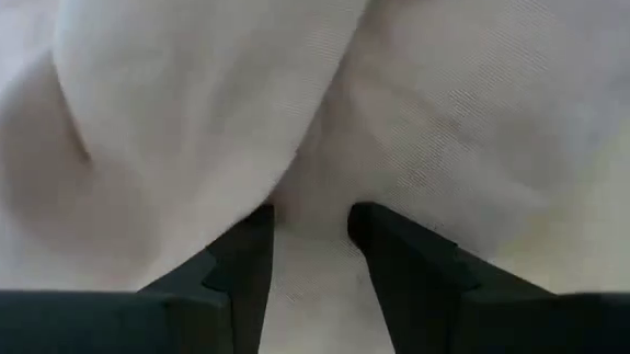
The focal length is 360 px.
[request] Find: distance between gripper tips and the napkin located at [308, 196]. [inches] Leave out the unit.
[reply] 0.4
